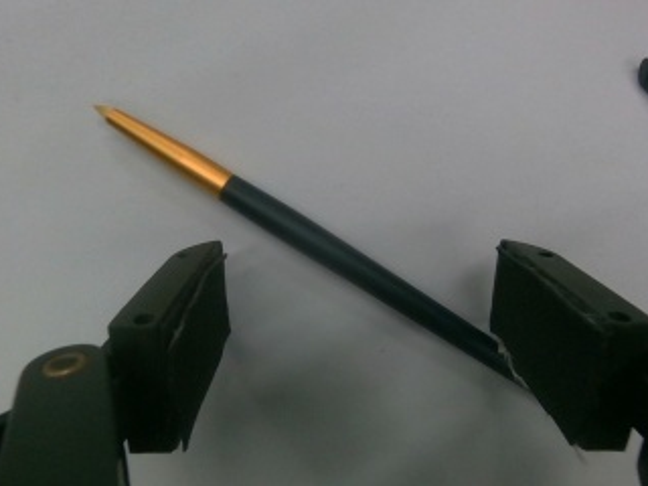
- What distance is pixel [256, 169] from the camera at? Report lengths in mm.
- 114 millimetres, roughly.
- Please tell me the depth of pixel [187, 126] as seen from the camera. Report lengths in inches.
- Roughly 4.5 inches.
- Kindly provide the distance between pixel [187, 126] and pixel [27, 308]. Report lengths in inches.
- 2.4 inches or so.
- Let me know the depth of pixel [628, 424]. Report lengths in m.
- Roughly 0.065 metres from the viewpoint.
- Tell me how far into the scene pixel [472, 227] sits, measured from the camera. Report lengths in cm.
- It's roughly 11.3 centimetres from the lens.
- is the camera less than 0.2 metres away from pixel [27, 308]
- Yes
